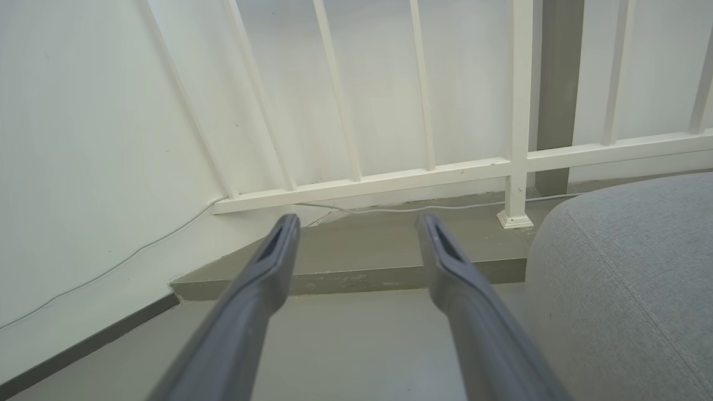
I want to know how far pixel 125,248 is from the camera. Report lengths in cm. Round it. approximately 75 cm
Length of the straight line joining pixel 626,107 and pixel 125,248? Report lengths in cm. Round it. approximately 127 cm
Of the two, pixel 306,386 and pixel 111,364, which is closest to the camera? pixel 306,386
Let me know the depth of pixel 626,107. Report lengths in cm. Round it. approximately 66 cm
